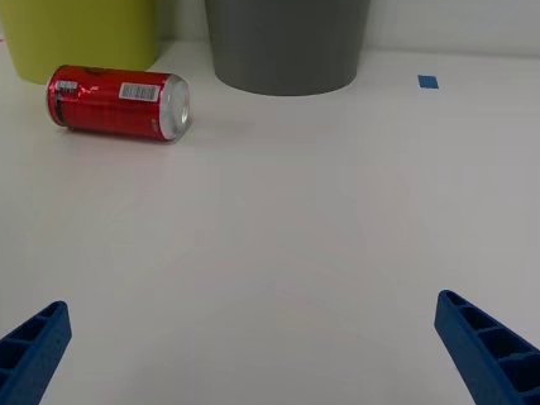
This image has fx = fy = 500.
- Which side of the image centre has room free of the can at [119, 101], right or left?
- right
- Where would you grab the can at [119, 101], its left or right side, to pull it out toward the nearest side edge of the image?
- left
